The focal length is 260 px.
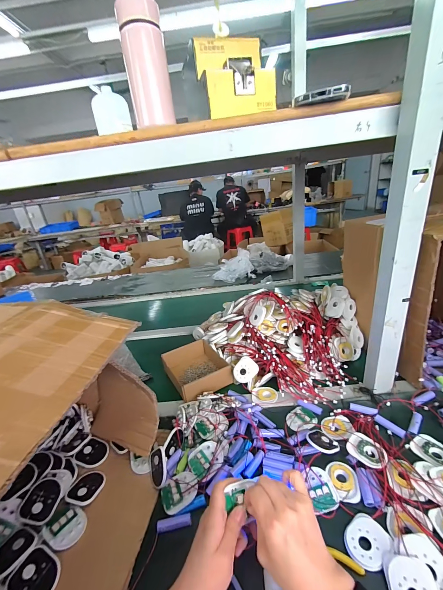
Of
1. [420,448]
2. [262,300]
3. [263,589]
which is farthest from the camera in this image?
[262,300]

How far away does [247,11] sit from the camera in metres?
0.961

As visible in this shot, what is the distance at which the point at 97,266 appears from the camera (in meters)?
2.206

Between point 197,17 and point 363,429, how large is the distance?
56.71 inches

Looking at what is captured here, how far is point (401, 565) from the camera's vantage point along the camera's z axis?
1.009 feet

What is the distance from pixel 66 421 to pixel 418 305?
73.0cm

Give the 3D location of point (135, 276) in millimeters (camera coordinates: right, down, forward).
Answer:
(-511, -110, 1526)

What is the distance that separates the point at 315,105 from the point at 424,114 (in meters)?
0.147

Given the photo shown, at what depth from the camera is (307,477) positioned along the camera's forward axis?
40.5 centimetres

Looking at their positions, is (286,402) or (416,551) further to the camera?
(286,402)

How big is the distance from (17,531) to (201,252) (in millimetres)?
2403

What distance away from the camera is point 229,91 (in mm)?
421

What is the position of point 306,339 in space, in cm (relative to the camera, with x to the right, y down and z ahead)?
(21.0, 11.0, 63.2)

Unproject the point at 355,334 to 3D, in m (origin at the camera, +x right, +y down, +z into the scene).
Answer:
(0.341, 0.102, 0.653)

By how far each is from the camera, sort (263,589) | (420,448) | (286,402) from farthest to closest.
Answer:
(286,402) > (420,448) > (263,589)

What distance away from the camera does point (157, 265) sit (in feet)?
7.489

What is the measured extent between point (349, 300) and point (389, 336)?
0.203 m

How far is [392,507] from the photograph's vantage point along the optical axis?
0.360 m

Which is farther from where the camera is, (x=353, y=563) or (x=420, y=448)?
(x=420, y=448)

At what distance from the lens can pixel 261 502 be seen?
29.0 cm

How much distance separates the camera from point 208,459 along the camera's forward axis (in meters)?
0.434

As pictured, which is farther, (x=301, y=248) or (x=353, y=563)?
(x=301, y=248)

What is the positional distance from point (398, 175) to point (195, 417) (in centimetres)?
55.3
